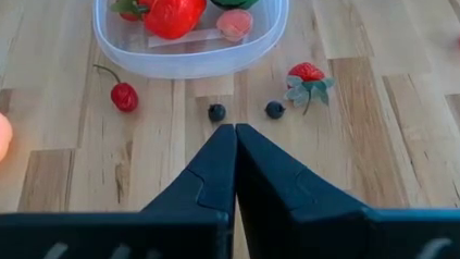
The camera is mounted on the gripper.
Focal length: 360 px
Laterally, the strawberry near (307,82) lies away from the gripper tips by 7.8 centimetres to the right.
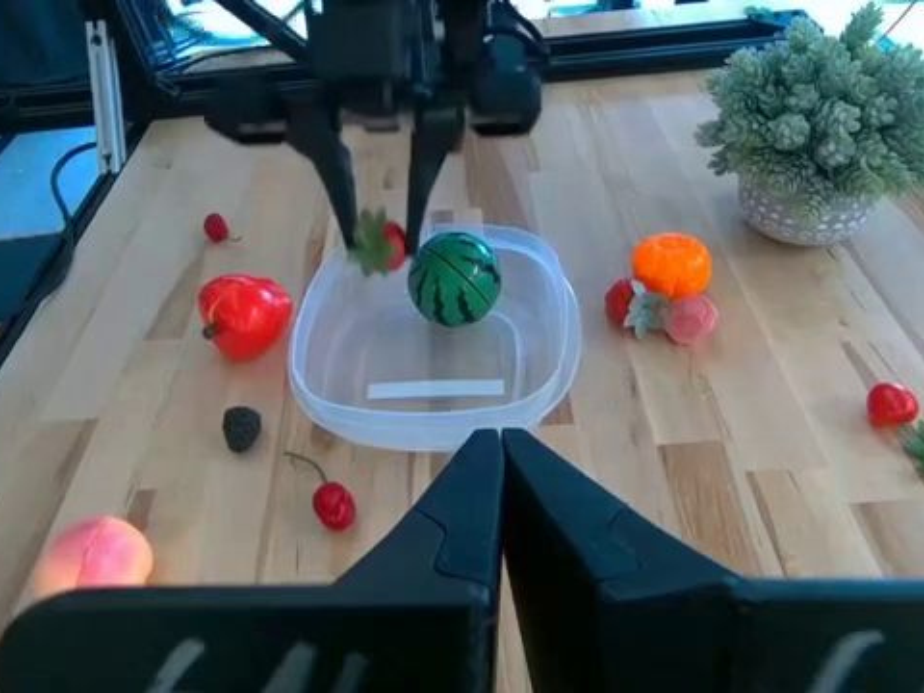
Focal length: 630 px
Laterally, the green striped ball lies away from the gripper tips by 0.9 centimetres to the left.
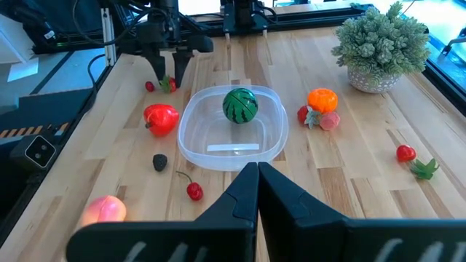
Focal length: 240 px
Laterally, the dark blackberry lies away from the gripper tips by 13.8 centimetres to the left.
